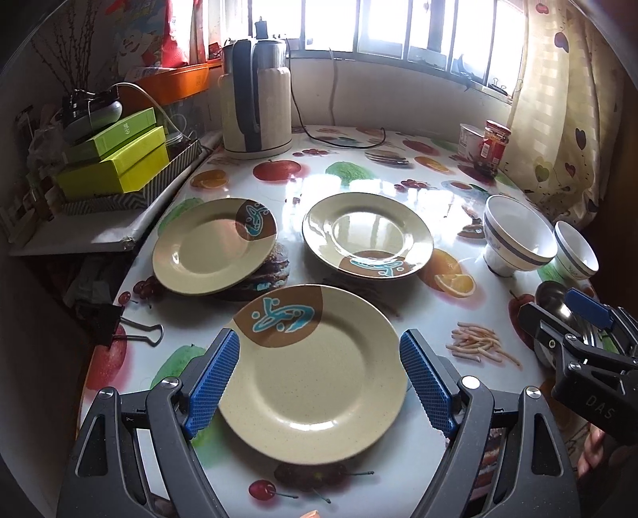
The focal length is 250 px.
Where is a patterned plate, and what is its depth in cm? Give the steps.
Location: (362, 234)
Edges: (306, 215), (430, 256)
Apparent size = √((430 - 306)² + (256 - 215)²) = 131 px
Physical size ≈ 14.4 cm
Depth = focal length · physical size / apparent size = 250 · 14.4 / 131 = 27.5 cm
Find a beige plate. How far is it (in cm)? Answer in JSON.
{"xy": [318, 383], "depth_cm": 17.0}
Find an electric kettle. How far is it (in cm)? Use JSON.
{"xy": [255, 78], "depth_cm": 29.5}
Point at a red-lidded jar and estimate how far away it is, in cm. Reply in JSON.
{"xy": [497, 135], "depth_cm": 37.2}
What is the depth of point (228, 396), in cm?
15.2
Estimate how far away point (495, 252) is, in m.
0.23
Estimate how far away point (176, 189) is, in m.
0.40
